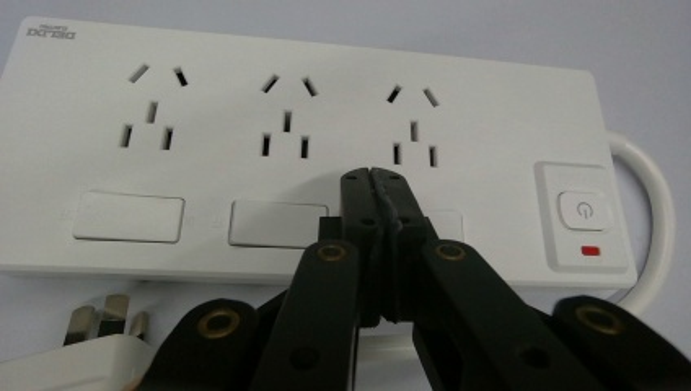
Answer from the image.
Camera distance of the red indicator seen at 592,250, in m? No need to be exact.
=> About 0.12 metres from the camera.
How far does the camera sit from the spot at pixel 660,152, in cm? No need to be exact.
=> About 16 centimetres.
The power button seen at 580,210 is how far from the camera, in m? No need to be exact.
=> Estimated at 0.12 metres.
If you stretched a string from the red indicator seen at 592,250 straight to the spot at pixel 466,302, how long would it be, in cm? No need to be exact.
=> About 8 centimetres apart.
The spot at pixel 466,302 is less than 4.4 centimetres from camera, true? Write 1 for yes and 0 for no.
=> 0
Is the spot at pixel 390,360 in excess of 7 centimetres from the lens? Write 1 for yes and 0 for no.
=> 1
